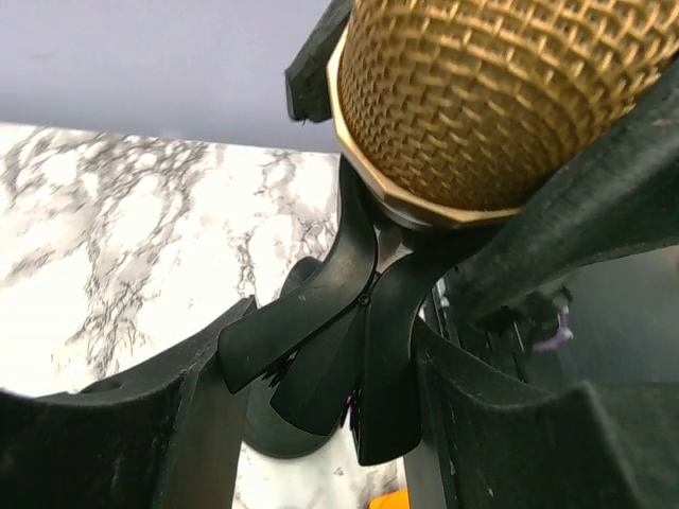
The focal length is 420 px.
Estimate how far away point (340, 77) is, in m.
0.078
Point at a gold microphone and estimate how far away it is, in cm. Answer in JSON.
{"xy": [463, 100], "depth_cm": 5.5}
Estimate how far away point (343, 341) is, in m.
0.110
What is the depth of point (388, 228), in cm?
11.3
